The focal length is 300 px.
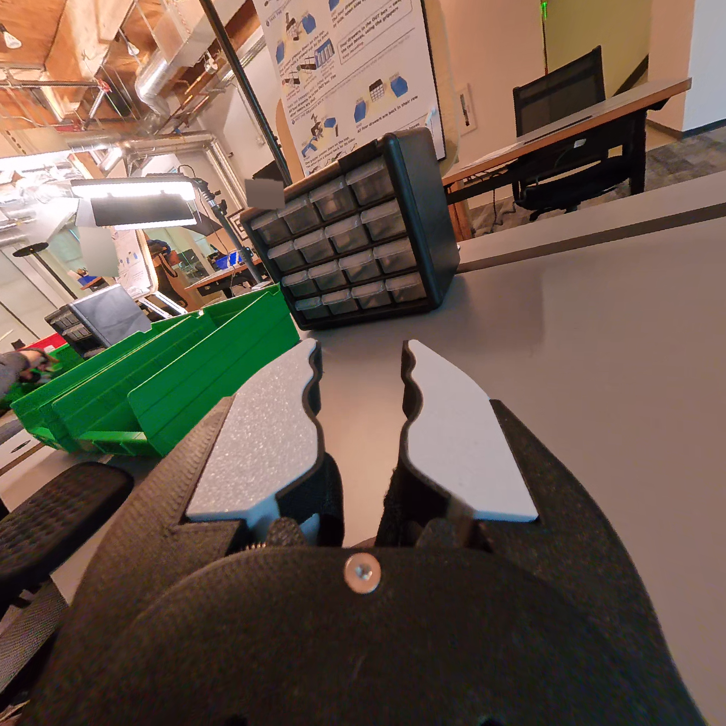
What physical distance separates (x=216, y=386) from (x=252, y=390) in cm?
33.2

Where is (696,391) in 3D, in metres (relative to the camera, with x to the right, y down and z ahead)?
(0.209, 0.018, 0.191)

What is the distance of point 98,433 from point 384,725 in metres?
0.49

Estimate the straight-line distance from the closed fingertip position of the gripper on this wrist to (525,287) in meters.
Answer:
0.33

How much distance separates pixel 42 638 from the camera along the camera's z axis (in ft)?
1.10

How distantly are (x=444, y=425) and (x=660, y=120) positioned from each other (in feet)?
18.24

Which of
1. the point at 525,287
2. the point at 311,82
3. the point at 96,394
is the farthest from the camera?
the point at 311,82

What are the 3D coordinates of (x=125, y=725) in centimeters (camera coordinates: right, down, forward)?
(-2.8, 4.3, 3.6)

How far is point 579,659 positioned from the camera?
4.1 cm

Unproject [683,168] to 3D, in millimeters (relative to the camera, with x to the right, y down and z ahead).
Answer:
(2603, -1583, 2474)

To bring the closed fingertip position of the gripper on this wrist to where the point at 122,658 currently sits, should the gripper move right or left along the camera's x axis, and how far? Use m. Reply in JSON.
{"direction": "left", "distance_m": 0.032}

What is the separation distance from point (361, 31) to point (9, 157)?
5199 mm

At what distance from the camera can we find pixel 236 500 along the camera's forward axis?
65 millimetres

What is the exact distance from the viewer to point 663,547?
0.14 meters

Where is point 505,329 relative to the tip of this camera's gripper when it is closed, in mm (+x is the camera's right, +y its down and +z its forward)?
(153, -27, 182)

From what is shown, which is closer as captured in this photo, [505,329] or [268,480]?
[268,480]

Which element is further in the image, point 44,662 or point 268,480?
point 44,662

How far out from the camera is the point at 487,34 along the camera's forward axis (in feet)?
15.36

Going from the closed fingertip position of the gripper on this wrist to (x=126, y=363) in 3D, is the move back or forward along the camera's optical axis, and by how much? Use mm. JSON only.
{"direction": "forward", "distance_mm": 334}

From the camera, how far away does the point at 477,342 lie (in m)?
0.33

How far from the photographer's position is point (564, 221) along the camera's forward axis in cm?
52.2

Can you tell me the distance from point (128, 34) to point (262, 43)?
5.145 feet

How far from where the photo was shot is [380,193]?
0.37 meters

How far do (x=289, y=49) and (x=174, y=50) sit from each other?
13.222ft

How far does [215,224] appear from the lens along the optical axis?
9.042 ft

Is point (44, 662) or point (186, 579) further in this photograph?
point (44, 662)

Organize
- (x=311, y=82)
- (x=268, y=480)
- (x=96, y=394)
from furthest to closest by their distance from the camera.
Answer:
(x=311, y=82), (x=96, y=394), (x=268, y=480)
